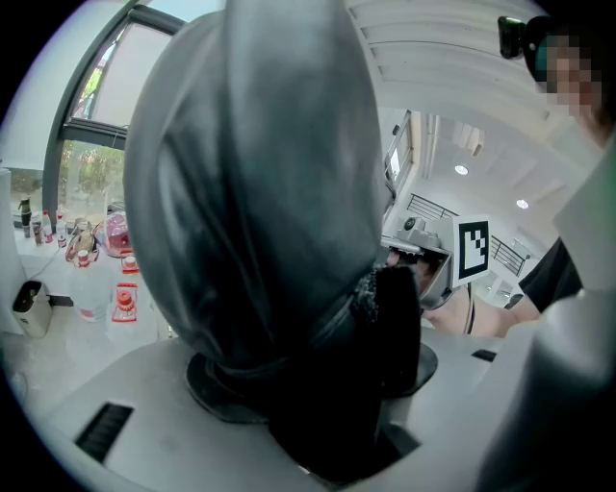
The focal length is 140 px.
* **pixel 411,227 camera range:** 0.15m.
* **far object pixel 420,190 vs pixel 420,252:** Pixel 420,190.
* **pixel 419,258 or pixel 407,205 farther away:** Pixel 407,205.
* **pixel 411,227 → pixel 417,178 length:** 7.02m.
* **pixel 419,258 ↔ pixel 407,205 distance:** 6.62m.
